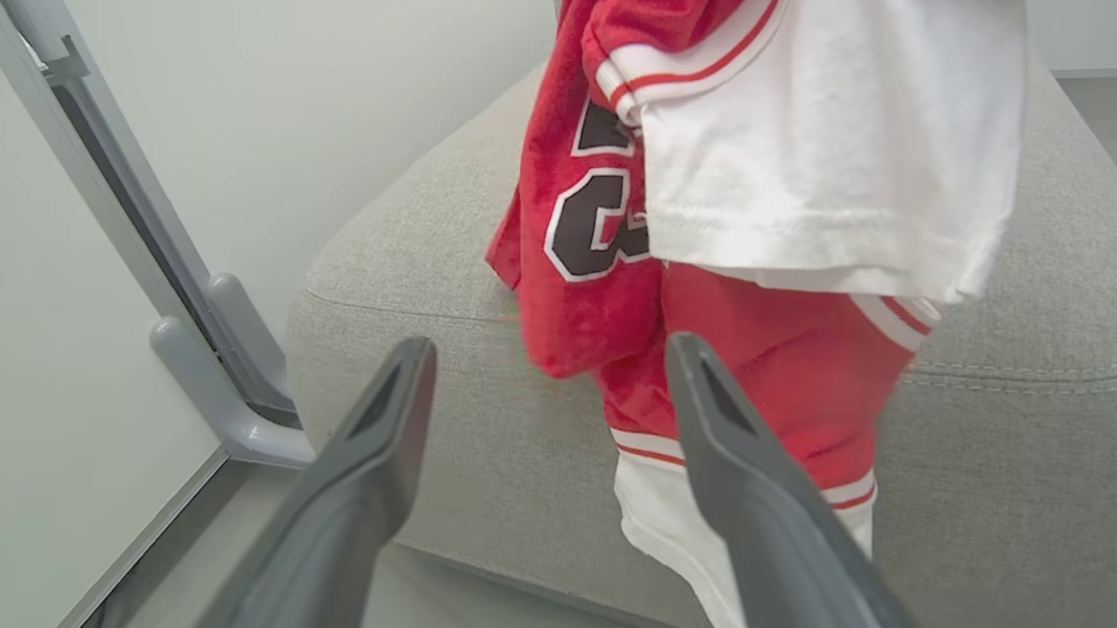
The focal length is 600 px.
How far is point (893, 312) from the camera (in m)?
0.194
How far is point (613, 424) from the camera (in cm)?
28.8
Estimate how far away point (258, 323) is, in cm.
70.1
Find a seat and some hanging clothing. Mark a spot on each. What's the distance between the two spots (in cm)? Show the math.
Seat: pixel (1075, 377), depth ≈ 24.1 cm
Hanging clothing: pixel (803, 130), depth ≈ 17.2 cm
Difference in the image plane ≈ 16.2 cm
Depth difference = 24.1 - 17.2 = 6.9 cm
Total distance = sqrt(difference in the image plane^2 + depth difference^2) = sqrt(16.2^2 + 6.9^2) = 17.6 cm
